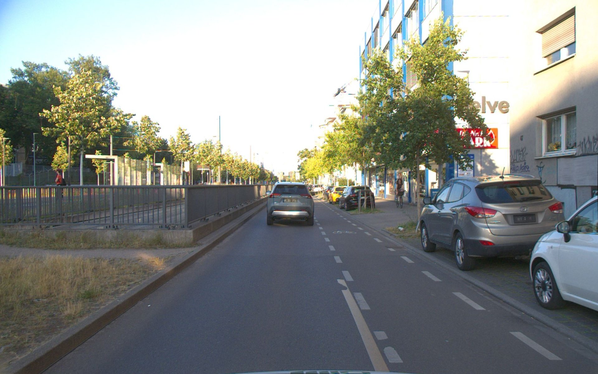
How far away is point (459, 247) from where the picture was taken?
9465mm

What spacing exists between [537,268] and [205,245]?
7.77 m

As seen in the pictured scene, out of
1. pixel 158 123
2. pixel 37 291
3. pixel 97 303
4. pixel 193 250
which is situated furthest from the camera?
pixel 158 123

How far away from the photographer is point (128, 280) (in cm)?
782

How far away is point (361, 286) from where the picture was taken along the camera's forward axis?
7.95m

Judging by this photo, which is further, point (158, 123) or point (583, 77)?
point (158, 123)

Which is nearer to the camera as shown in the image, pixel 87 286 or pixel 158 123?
pixel 87 286

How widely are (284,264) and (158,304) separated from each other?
3.90 m

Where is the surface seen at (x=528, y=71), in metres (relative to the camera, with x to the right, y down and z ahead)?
(7.83, -3.73, 17.57)

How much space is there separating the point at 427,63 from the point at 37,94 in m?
79.8

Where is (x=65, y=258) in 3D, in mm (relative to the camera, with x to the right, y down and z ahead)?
(-4397, 1319, 9292)

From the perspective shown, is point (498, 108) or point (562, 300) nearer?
point (562, 300)

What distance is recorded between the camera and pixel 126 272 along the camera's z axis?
8445 mm

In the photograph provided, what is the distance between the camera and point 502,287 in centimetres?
782

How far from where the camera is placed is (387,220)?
21.7m

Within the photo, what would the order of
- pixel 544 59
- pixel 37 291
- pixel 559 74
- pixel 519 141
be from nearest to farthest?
1. pixel 37 291
2. pixel 559 74
3. pixel 544 59
4. pixel 519 141

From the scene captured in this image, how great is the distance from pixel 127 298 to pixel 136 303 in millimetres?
210

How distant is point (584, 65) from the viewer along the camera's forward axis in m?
14.2

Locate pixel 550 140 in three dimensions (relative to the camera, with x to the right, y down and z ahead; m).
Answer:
(8.80, -1.47, 17.95)

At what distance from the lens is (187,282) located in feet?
26.7

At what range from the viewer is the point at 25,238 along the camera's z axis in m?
11.8

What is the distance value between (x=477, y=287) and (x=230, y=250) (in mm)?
6368

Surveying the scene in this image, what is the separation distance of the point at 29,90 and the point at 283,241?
7885 cm
